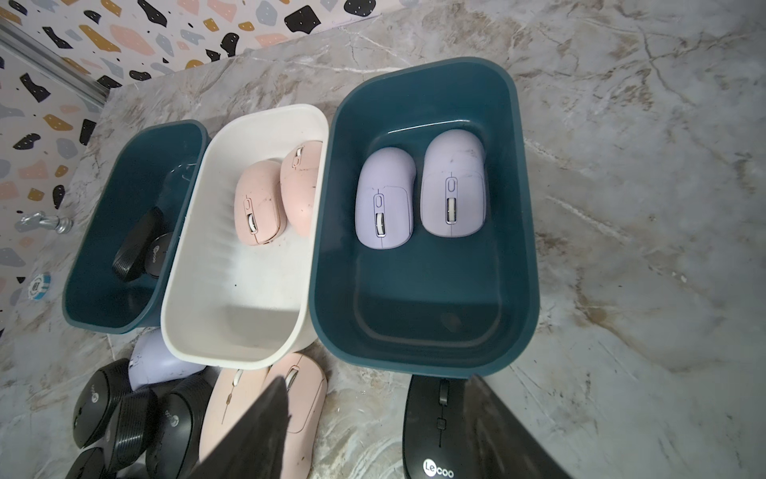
A vertical line sweeps across the photo from left to right. Which does it reach last, the pink mouse at (299, 173) or the black mouse at (174, 448)?
Answer: The pink mouse.
If the image is given a quarter turn clockwise, would the black mouse at (174, 448) end up above or below the pink mouse at (299, 173)?
Answer: Above.
